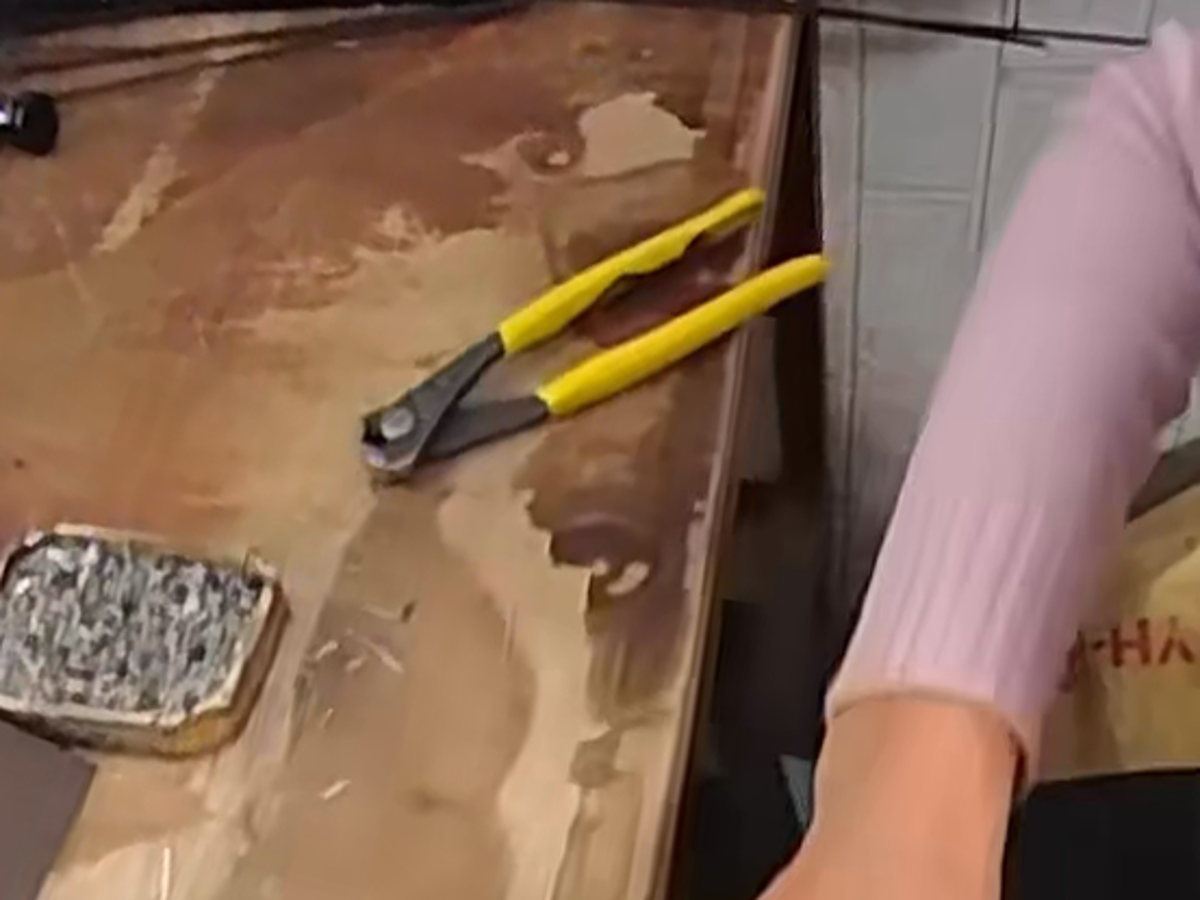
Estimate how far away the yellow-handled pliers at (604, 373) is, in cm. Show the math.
Opposite edges: (383, 477), (807, 253)
True size parallel to the image plane ≈ 16.2 cm
Size in the image = √((807 - 383)² + (477 - 253)²) = 480 px
Focal length ≈ 1500 px
Distance = focal length × true size / size in the image = 1500 × 16.2 / 480 = 50.6 cm
